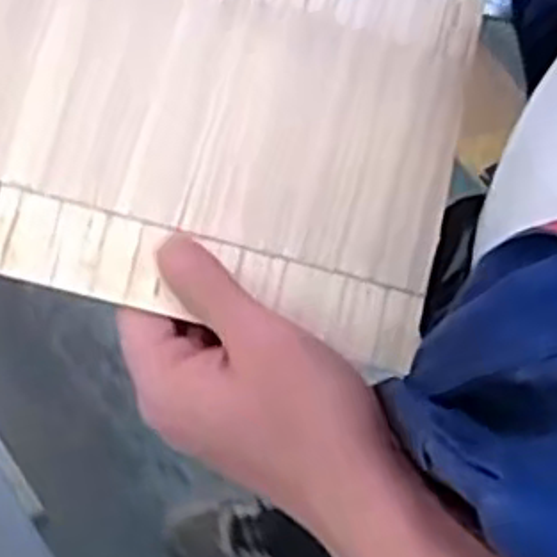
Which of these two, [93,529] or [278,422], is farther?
[93,529]

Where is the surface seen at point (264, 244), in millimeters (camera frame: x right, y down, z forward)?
(-6, -14, 422)

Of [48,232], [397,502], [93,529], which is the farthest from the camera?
[93,529]

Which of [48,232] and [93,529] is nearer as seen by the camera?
[48,232]

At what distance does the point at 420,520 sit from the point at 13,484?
116.8 cm

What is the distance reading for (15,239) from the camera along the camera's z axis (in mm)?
401

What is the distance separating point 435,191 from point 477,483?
148 millimetres

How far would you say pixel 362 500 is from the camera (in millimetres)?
364

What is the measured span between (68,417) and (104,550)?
20.4 cm

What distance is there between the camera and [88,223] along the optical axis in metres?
0.41

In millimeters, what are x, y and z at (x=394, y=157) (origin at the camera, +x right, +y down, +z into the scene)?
(51, -53, 440)

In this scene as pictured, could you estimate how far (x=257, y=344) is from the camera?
392mm

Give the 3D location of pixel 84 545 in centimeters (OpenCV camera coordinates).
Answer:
(-27.3, 37.6, 142.8)

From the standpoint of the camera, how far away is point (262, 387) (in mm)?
386

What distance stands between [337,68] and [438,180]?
0.217 ft

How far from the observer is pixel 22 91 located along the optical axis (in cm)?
40.9

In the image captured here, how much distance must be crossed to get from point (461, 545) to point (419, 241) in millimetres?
132

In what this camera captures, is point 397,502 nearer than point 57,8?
Yes

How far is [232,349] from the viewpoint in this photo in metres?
0.39

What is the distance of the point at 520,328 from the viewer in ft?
1.14

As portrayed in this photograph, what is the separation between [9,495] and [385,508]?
115.7cm

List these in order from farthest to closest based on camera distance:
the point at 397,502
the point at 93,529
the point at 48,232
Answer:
the point at 93,529, the point at 48,232, the point at 397,502

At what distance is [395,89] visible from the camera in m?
0.44
